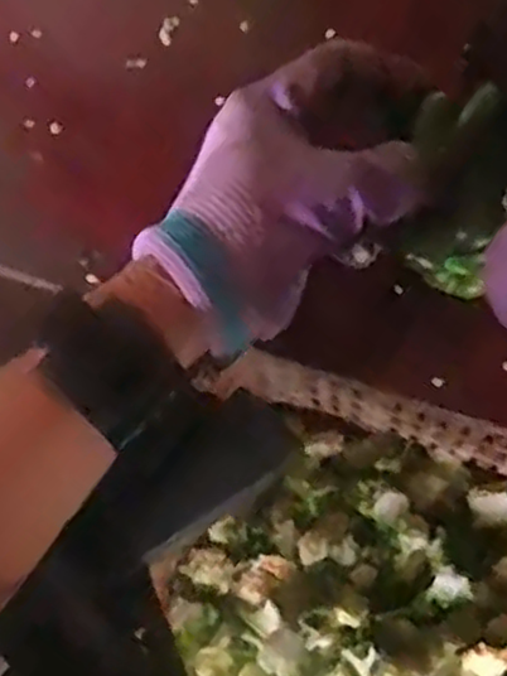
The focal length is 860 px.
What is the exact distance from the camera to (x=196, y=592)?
2.203ft

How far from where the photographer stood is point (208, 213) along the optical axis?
28.9 cm

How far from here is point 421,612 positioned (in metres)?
0.632

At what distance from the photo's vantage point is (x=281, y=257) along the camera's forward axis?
0.293 metres

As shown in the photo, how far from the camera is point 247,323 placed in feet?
0.990

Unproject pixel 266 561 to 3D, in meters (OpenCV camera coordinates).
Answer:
(0.011, 0.179, 0.669)

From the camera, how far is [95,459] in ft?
0.936

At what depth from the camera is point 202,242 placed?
0.287 meters

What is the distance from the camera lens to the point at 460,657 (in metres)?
0.605

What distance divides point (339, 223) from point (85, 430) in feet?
0.362

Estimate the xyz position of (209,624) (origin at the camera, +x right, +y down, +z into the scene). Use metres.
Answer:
(-0.034, 0.230, 0.673)

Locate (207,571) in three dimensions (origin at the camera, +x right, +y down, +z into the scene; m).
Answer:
(-0.036, 0.187, 0.672)

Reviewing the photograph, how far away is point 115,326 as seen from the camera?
27.8 cm
